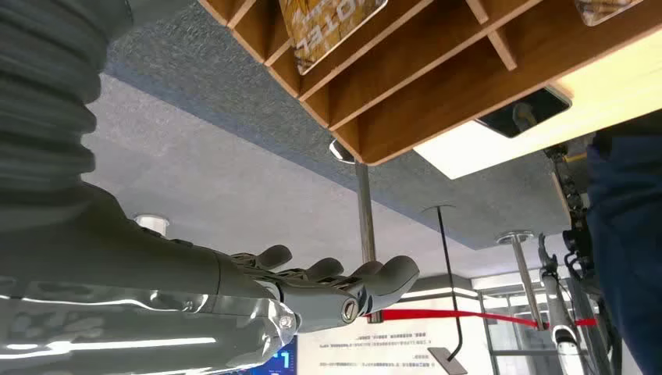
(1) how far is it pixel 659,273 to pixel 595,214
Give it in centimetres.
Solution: 14.9 centimetres
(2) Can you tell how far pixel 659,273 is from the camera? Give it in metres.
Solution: 0.520 metres
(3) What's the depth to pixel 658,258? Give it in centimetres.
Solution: 52.4 centimetres
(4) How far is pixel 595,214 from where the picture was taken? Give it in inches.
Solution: 25.3 inches
